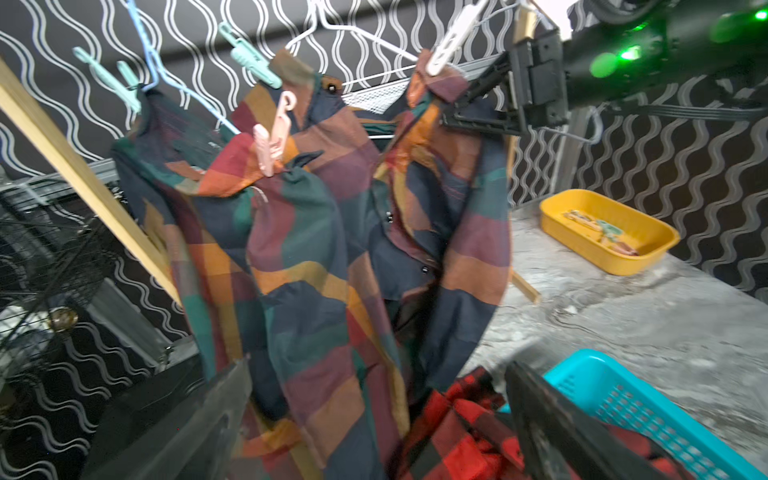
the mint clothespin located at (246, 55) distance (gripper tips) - 33.6 cm
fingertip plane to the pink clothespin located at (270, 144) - 17.3 cm
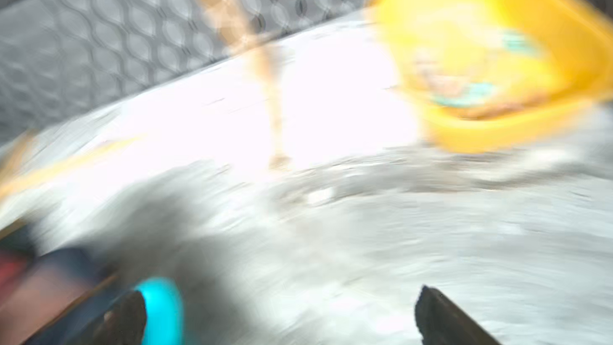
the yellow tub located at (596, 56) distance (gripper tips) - 35.7 cm
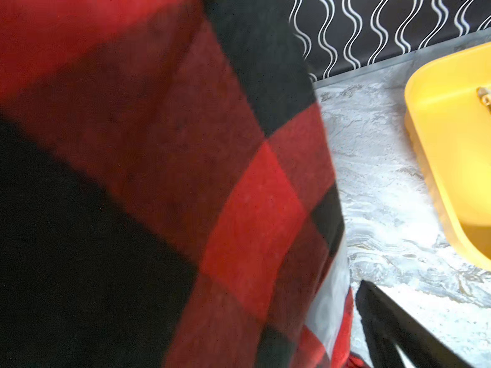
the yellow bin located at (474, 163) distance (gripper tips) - 32.9 cm
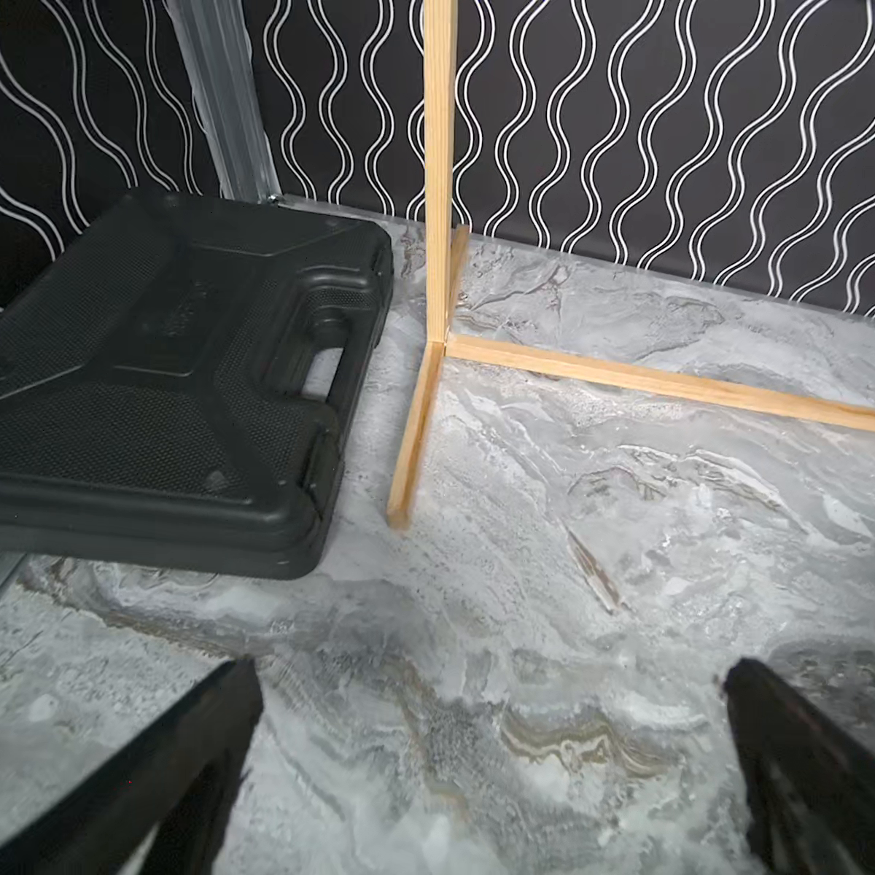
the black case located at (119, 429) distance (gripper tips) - 21.9 cm
